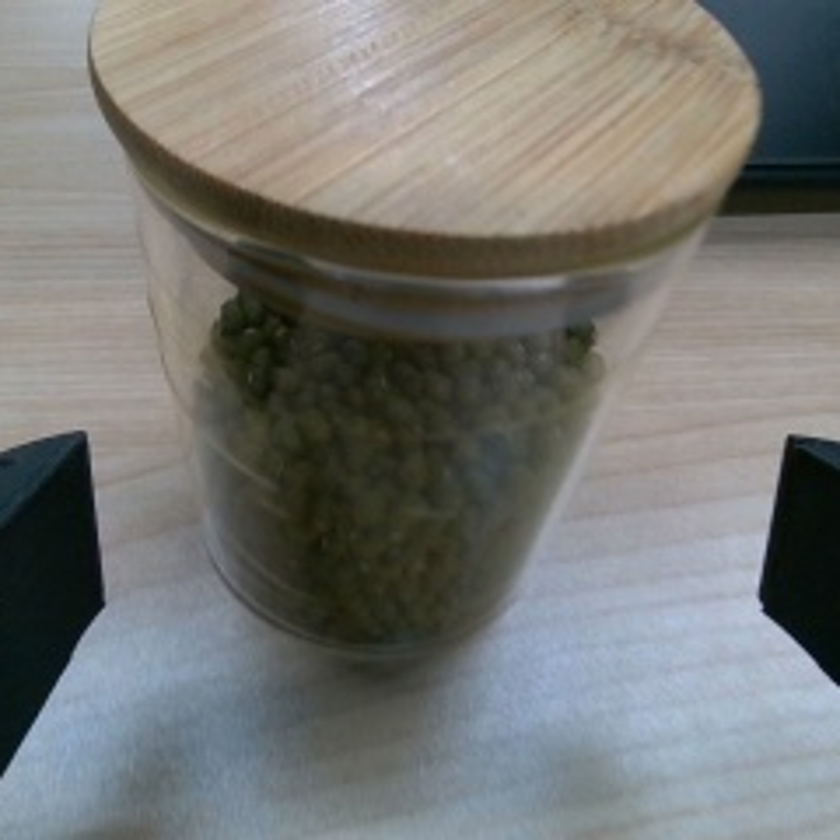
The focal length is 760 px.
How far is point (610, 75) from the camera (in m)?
0.073
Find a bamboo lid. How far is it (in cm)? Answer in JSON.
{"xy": [456, 138], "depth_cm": 6.5}
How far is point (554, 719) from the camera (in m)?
0.120
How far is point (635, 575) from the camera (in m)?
0.137
